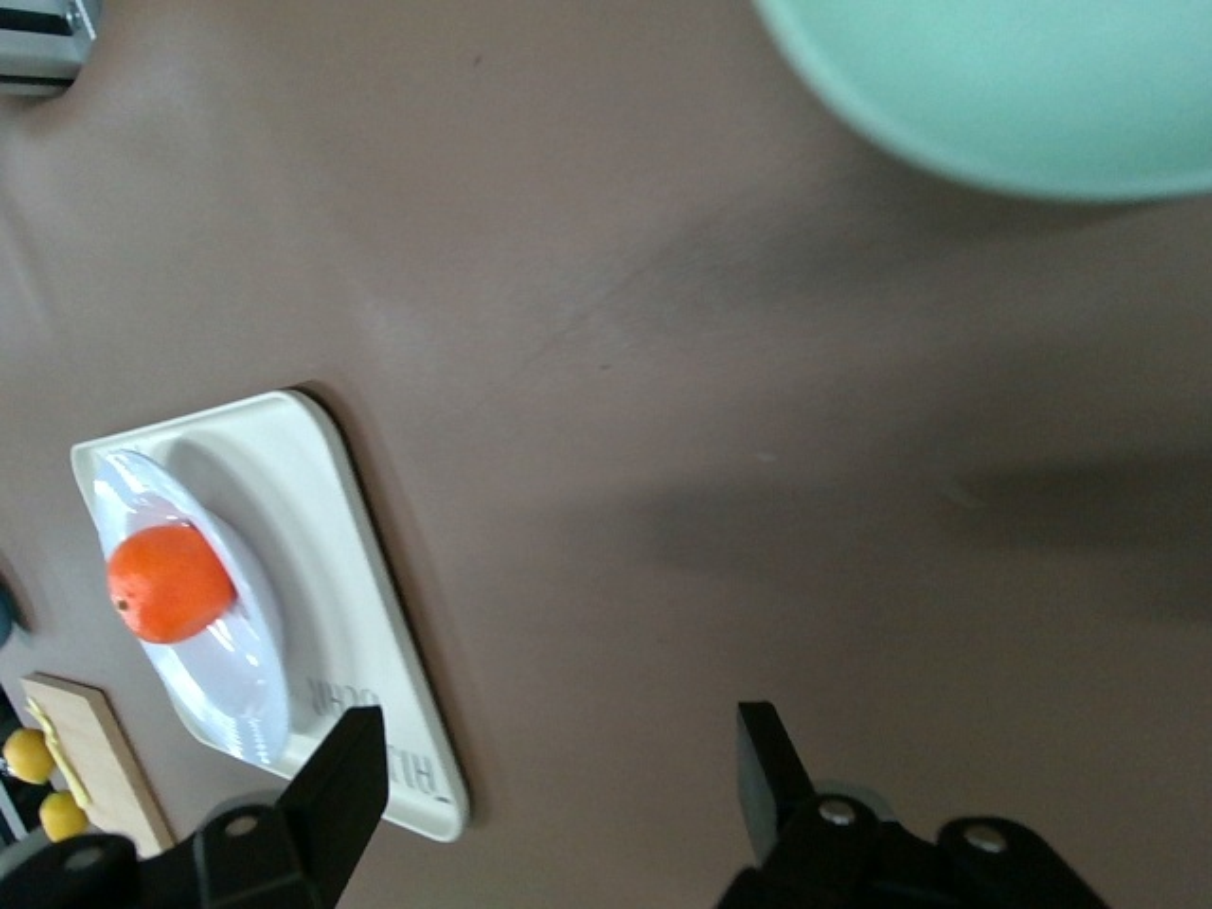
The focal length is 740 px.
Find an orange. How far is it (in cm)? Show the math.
Location: (171, 586)
Opposite edges: (137, 532), (196, 631)
Size in pixels = sqrt((196 - 137)**2 + (631 - 532)**2) = 115 px
Physical size ~ 7.4 cm
Depth = focal length * physical size / size in pixels = 740 * 7.4 / 115 = 47.6 cm
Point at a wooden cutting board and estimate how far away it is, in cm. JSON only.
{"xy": [95, 743], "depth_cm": 87.6}
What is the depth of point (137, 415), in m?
0.52
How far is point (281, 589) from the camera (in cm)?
46.0
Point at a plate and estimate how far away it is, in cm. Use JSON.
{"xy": [224, 677], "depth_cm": 56.2}
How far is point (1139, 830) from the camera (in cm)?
19.8
